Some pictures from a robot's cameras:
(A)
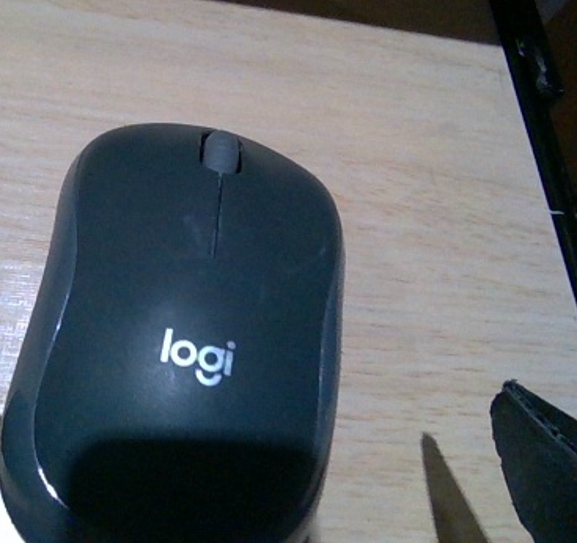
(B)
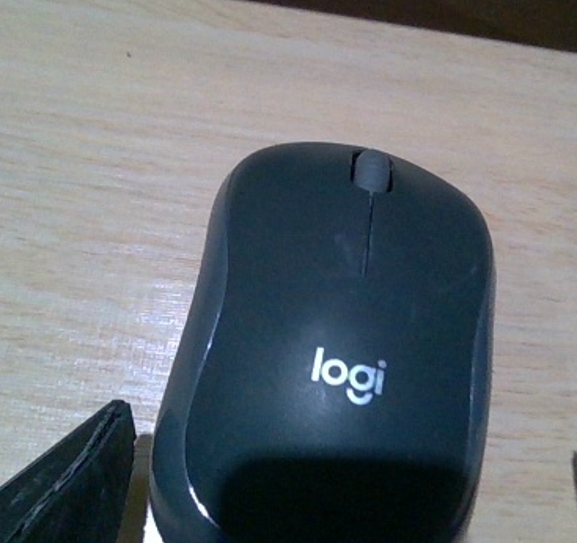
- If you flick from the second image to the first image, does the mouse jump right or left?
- Left.
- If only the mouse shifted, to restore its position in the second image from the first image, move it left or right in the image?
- Right.
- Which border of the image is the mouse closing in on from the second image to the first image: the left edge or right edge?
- Left edge.
